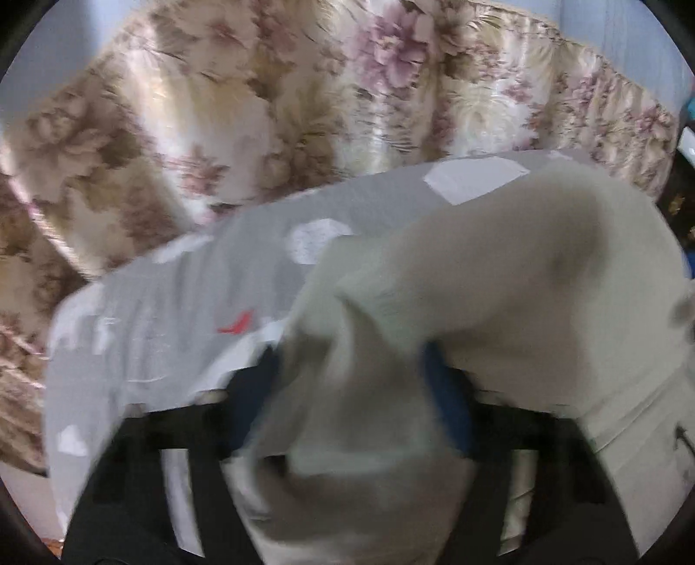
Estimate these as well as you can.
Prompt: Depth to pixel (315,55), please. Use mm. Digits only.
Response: 253

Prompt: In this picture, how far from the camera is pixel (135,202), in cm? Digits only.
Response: 28.0

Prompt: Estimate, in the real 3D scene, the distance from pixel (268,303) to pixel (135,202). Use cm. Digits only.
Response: 27.7

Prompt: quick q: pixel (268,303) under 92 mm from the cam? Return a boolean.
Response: false

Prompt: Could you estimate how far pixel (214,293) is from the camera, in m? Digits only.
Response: 0.217

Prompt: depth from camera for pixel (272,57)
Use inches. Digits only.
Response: 8.7

